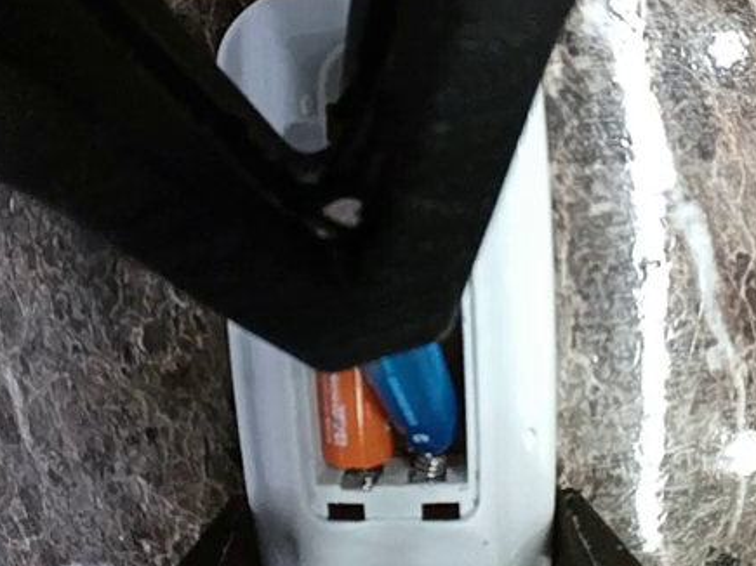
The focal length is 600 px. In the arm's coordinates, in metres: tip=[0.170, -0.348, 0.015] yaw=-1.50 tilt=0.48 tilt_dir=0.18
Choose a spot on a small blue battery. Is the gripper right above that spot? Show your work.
Small blue battery: pixel (414, 386)
Spot straight below the gripper: (408, 522)
Gap right in the image ≈ 0.002 m
Gap up in the image ≈ 0.030 m
Image right, in the arm's axes = (cos(yaw), sin(yaw)) = (cos(-1.50), sin(-1.50)) = (0.071, -0.997)
Image up, in the arm's axes = (-sin(yaw), cos(yaw)) = (0.997, 0.071)
Move = gap right · image right + gap up · image up = 0.002 · (0.071, -0.997) + 0.030 · (0.997, 0.071) = (0.030, 0.000) m
Target = tip + move = (0.170, -0.348) + (0.030, 0.000) = (0.200, -0.348) m
Length of the move = √(0.030² + 0.000²) = 0.030 m
Lined up (within 0.02 m)? 0.030 ≥ 0.02, so no
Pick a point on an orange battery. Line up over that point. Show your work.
Orange battery: pixel (357, 434)
Spot straight below the gripper: (408, 522)
Gap right in the image ≈ -0.006 m
Gap up in the image ≈ 0.022 m
Image right, in the arm's axes = (cos(yaw), sin(yaw)) = (cos(-1.50), sin(-1.50)) = (0.071, -0.997)
Image up, in the arm's axes = (-sin(yaw), cos(yaw)) = (0.997, 0.071)
Move = gap right · image right + gap up · image up = -0.006 · (0.071, -0.997) + 0.022 · (0.997, 0.071) = (0.022, 0.008) m
Target = tip + move = (0.170, -0.348) + (0.022, 0.008) = (0.192, -0.340) m
Length of the move = √(0.022² + 0.008²) = 0.023 m
Lined up already (within 0.02 m)? 0.023 ≥ 0.02, so no
